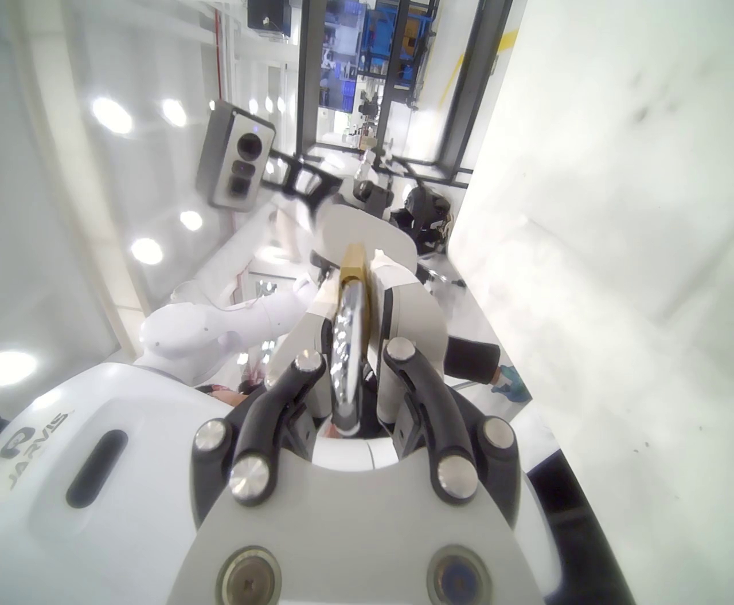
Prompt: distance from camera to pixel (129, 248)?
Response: 366 cm

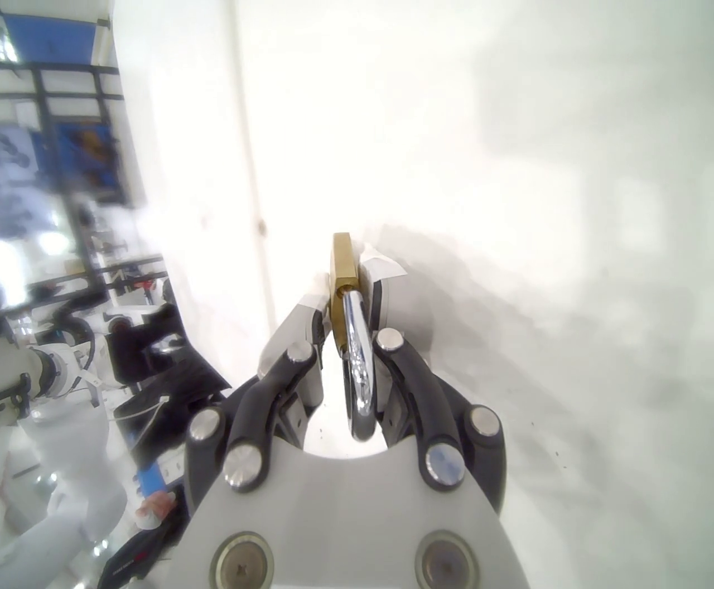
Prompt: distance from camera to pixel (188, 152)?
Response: 27 cm

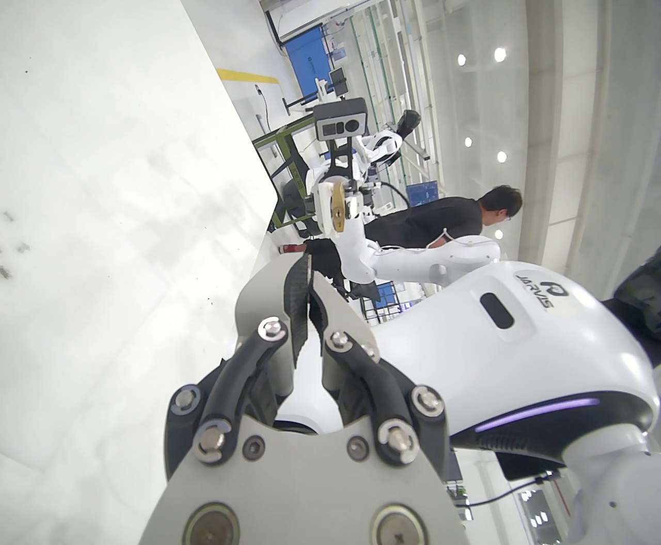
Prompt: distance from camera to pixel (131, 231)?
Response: 28 cm

